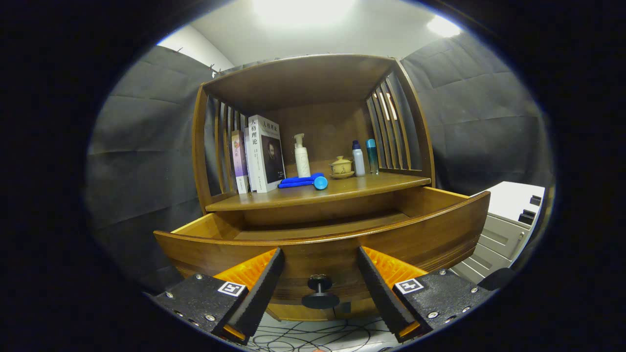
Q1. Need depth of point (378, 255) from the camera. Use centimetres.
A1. 11.8 centimetres.

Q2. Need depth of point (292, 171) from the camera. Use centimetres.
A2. 63.9 centimetres.

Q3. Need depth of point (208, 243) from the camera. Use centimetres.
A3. 13.8 centimetres.

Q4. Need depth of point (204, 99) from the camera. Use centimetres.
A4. 28.9 centimetres.

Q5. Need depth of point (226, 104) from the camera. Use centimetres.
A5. 42.3 centimetres.

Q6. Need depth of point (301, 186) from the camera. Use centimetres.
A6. 48.2 centimetres.

